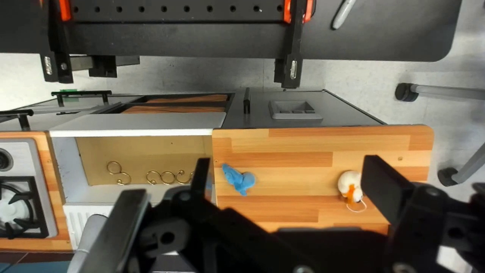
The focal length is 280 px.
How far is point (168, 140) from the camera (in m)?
0.628
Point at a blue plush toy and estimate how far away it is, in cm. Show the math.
Location: (243, 181)
Edges: (222, 166), (250, 187)
Apparent size = sqrt((250 - 222)^2 + (187 - 166)^2) = 35 px
Actual size ≈ 6.5 cm
Depth = focal length * actual size / apparent size = 280 * 6.5 / 35 = 52.0 cm
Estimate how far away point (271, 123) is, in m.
0.567
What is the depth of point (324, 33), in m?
0.350
